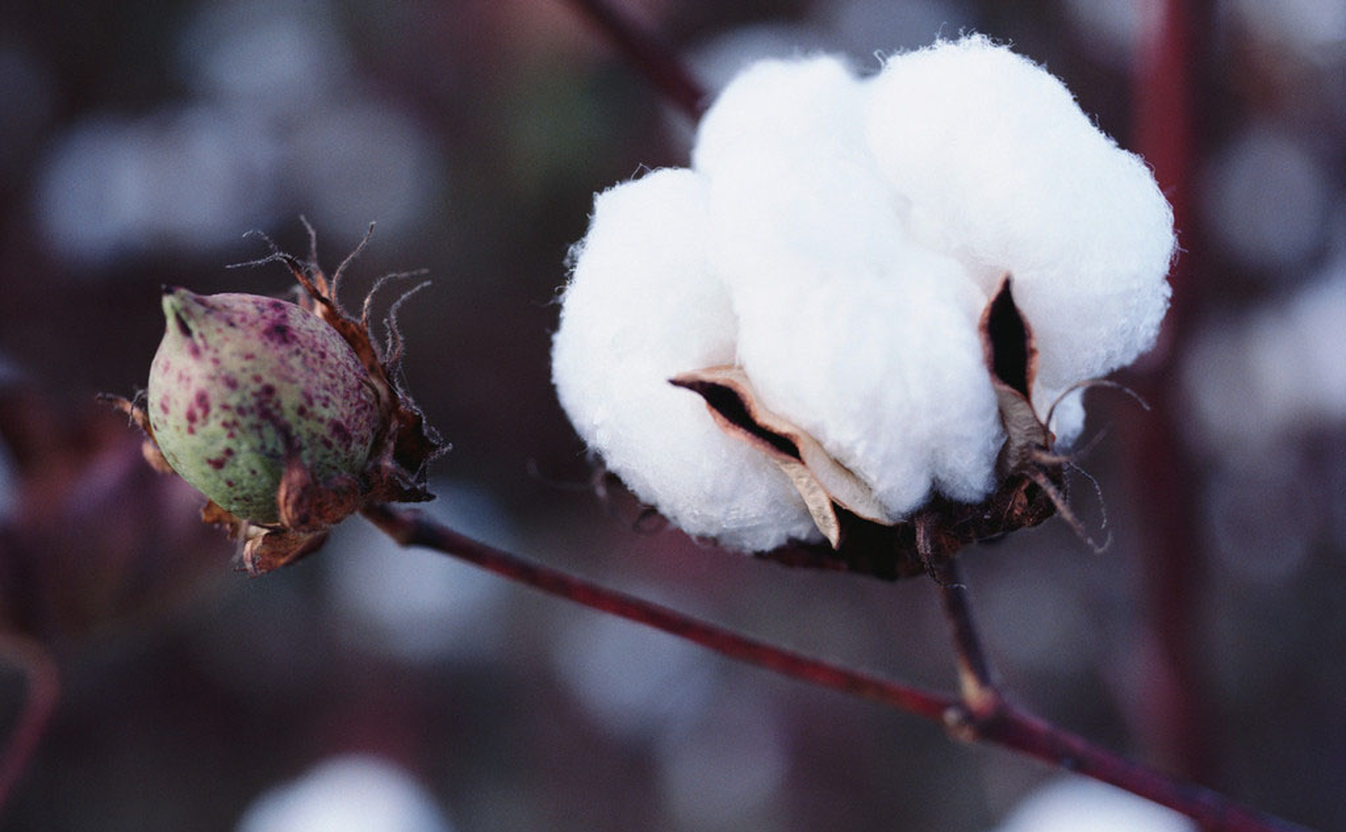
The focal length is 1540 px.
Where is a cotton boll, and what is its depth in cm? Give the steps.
Position in the image: (845, 288)
Opposite edges: (744, 74), (958, 498)
Apparent span = √((958 − 744)² + (498 − 74)²) = 475 px
Physical span ≈ 7.0 cm
Distance = focal length × physical span ÷ apparent span = 1540 × 7.0 ÷ 475 = 22.7 cm
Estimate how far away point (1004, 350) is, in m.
0.230
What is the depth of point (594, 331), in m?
0.241
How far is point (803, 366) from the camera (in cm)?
22.2
